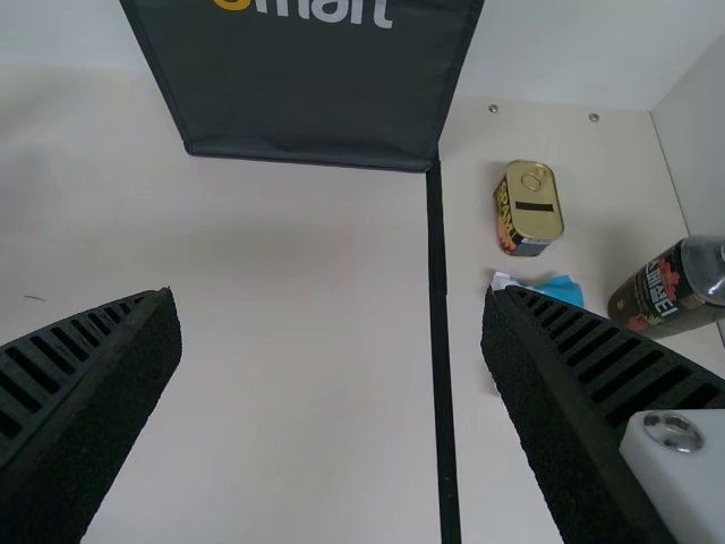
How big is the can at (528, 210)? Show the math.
Physical size ≈ 10.7 cm
Edges: (523, 160), (533, 255)
Size in pixels = sqrt((533 - 523)^2 + (255 - 160)^2) = 96 px
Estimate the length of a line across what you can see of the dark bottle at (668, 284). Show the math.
Physical size ≈ 7.1 cm
Edges: (660, 256), (681, 330)
Size in pixels = sqrt((681 - 660)^2 + (330 - 256)^2) = 77 px
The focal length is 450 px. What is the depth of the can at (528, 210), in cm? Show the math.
Depth = focal length * physical size / size in pixels = 450 * 10.7 / 96 = 50.2 cm
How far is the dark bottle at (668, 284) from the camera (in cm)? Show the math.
Depth = focal length * physical size / size in pixels = 450 * 7.1 / 77 = 41.5 cm
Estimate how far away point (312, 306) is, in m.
0.456
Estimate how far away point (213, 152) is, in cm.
51.6
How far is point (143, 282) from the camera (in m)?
0.455
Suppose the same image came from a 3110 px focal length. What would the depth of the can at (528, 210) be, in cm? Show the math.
Depth = focal length * physical size / size in pixels = 3110 * 10.7 / 96 = 346.6 cm
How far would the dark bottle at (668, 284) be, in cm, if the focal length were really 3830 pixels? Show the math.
Depth = focal length * physical size / size in pixels = 3830 * 7.1 / 77 = 353.2 cm
